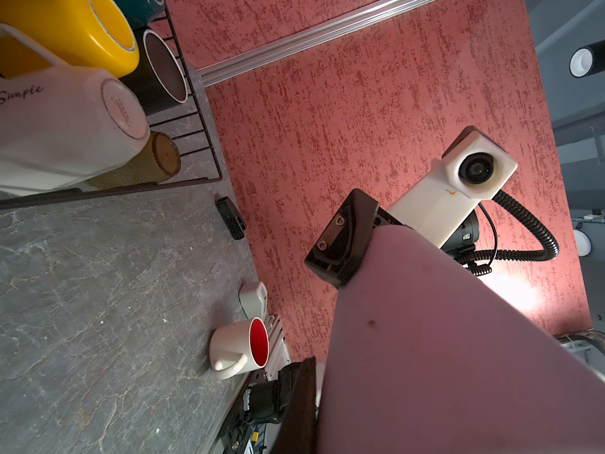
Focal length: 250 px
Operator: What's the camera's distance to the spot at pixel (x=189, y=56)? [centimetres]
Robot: 71.4
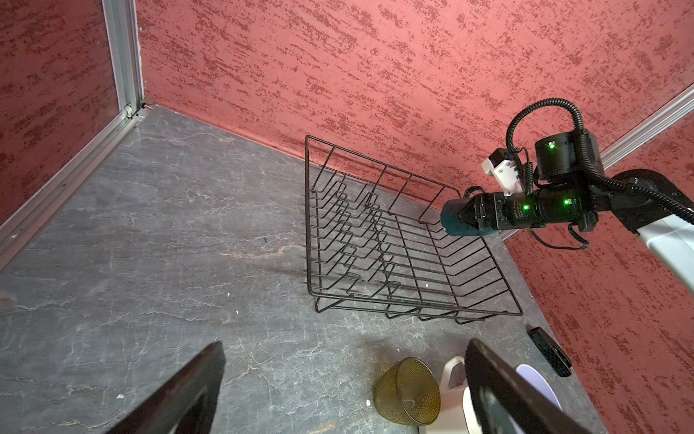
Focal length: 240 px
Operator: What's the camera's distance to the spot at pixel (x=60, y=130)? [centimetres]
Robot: 39.0
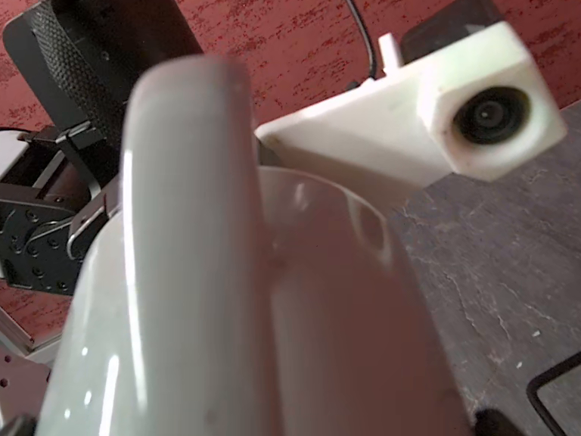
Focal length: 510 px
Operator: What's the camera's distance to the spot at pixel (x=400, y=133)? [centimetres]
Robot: 15.7
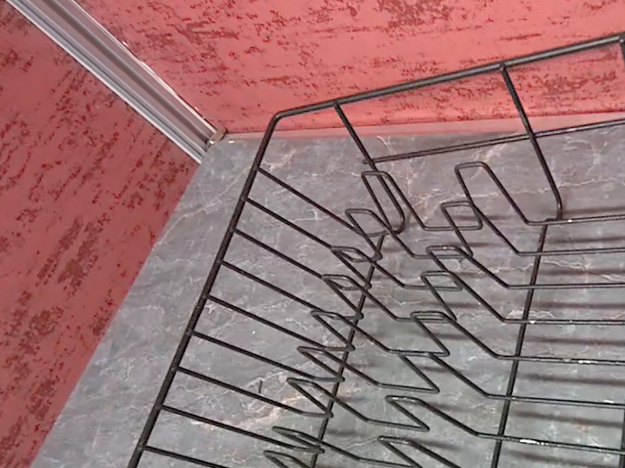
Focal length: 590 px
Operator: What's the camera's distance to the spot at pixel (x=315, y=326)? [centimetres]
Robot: 54.0
